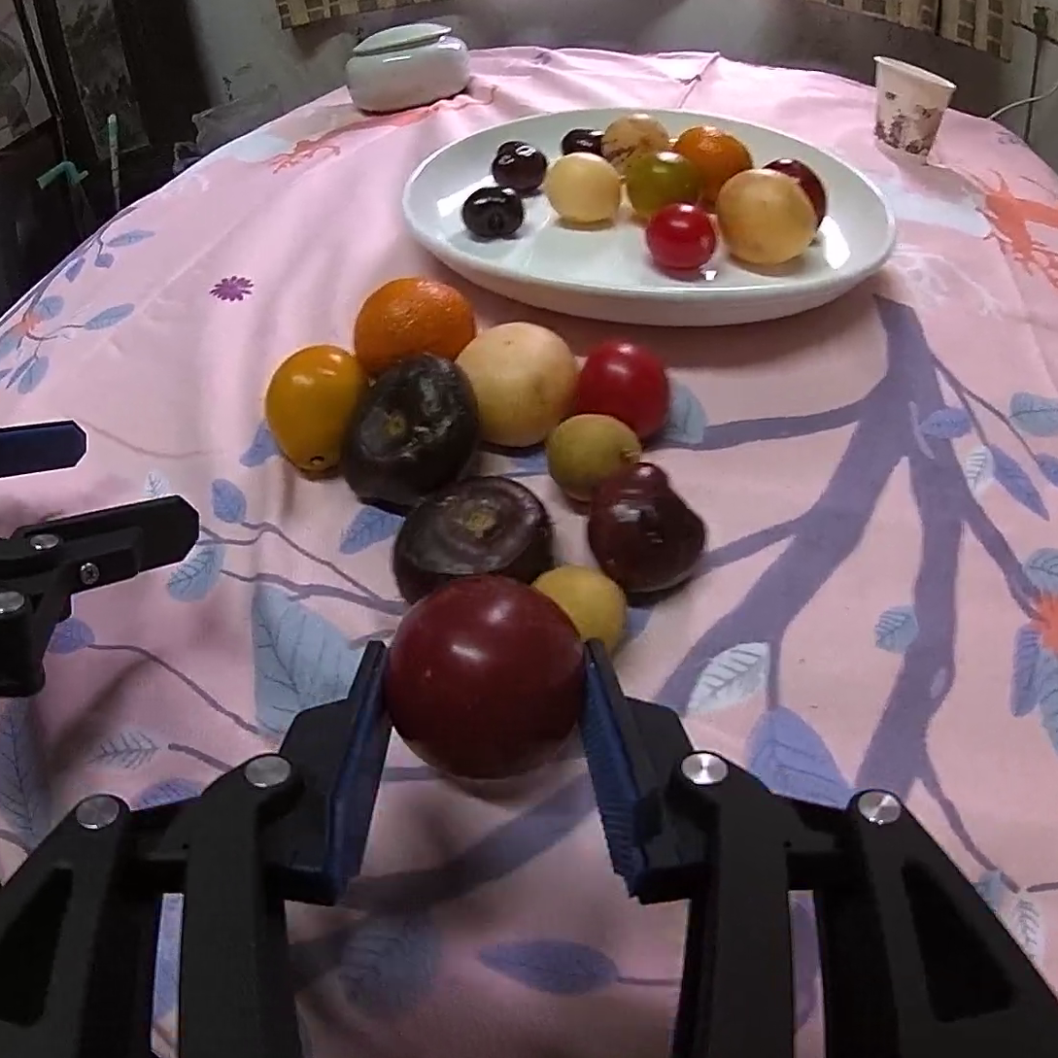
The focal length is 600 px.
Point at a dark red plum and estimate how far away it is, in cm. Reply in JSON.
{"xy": [486, 675], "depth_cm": 9.8}
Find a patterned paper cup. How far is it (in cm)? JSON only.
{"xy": [911, 107], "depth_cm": 30.4}
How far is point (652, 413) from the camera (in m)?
0.179
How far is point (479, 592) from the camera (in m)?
0.108
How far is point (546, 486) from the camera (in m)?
0.184
